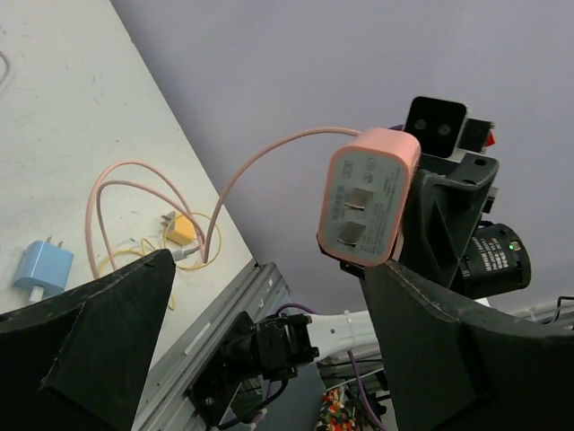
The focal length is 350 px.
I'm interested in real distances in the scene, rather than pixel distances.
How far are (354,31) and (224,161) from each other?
358 millimetres

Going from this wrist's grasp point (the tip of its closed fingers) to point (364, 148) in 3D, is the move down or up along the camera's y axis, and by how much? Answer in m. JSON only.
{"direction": "up", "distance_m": 0.039}

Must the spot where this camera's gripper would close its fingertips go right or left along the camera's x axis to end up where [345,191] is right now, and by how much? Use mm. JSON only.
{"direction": "right", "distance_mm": 27}

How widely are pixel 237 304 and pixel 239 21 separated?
0.54m

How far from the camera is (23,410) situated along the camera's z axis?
0.226 feet

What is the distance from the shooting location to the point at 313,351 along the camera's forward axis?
47.8 centimetres

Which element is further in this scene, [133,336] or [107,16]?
[107,16]

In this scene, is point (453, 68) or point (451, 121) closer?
point (451, 121)

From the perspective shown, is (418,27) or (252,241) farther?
(252,241)

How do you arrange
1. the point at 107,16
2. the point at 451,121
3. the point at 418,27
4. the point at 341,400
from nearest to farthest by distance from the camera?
the point at 451,121, the point at 418,27, the point at 107,16, the point at 341,400

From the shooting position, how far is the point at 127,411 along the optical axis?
108 mm

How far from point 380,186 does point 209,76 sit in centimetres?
69.1

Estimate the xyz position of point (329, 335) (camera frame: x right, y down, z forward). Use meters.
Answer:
(0.069, 0.164, 0.496)

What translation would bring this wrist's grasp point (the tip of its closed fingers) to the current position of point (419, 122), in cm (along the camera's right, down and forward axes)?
(11.1, -9.0, 11.7)

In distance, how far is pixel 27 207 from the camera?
1.259ft

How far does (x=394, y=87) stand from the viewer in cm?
63.6

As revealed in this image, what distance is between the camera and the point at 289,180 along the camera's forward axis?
74.6 centimetres

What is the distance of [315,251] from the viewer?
30.89 inches

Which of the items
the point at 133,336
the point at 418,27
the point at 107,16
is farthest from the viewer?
the point at 107,16

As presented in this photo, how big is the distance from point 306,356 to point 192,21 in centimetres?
65.4

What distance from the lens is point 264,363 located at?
1.588ft

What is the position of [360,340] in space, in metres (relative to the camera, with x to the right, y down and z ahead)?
(0.114, 0.174, 0.501)

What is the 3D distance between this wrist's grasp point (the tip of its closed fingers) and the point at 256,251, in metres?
0.68

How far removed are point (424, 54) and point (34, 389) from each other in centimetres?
69.3

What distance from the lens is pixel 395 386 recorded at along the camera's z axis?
0.11m

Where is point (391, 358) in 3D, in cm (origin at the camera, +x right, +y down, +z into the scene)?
(3.7, 4.6, 11.6)
